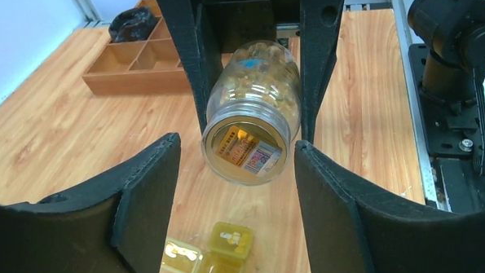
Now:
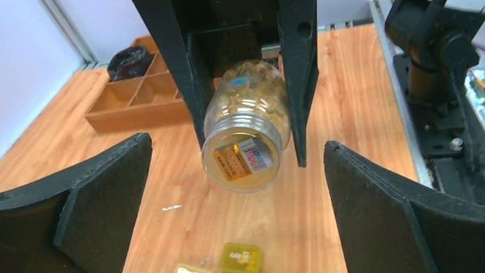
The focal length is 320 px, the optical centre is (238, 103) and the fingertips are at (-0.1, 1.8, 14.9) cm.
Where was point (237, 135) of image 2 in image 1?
[242, 123]
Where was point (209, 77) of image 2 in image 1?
[216, 52]
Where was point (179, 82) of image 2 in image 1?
[184, 58]
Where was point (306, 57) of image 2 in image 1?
[327, 45]
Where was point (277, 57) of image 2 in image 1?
[291, 38]
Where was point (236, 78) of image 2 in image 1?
[247, 59]
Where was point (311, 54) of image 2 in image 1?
[332, 42]
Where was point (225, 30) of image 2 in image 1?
[240, 4]
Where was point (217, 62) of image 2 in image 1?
[227, 36]
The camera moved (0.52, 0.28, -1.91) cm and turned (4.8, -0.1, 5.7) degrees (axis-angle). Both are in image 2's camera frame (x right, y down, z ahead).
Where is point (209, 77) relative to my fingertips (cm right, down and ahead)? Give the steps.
In image 1: (216, 52)
Lens distortion: small
Without the rotation = (216, 52) rotated by (-4.8, 0.1, -5.7) degrees = (213, 82)
Disparity in y = 82 - 77 = 5 px, too small to triangulate
Depth by eye ≈ 22.0 cm
Right of the camera = (x - centre x) × depth / focal length = (209 - 238) × 22.0 / 320 = -2.0 cm
Down from the camera = (y - centre y) × depth / focal length = (77 - 103) × 22.0 / 320 = -1.8 cm
Offset = (right, down, depth) - fingertips = (-2.0, -1.8, 22.0) - (-0.1, 1.8, 14.9) = (-1.9, -3.6, 7.1) cm
Between the fingers? no
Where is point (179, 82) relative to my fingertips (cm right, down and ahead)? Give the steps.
In image 1: (184, 58)
Lens distortion: small
Without the rotation = (184, 58) rotated by (-4.8, 0.1, -5.7) degrees = (182, 91)
Disparity in y = 91 - 82 = 9 px, too small to triangulate
Depth by eye ≈ 19.1 cm
Right of the camera = (x - centre x) × depth / focal length = (179 - 238) × 19.1 / 320 = -3.5 cm
Down from the camera = (y - centre y) × depth / focal length = (82 - 103) × 19.1 / 320 = -1.3 cm
Offset = (right, down, depth) - fingertips = (-3.5, -1.3, 19.1) - (-0.1, 1.8, 14.9) = (-3.4, -3.1, 4.2) cm
Between the fingers? no
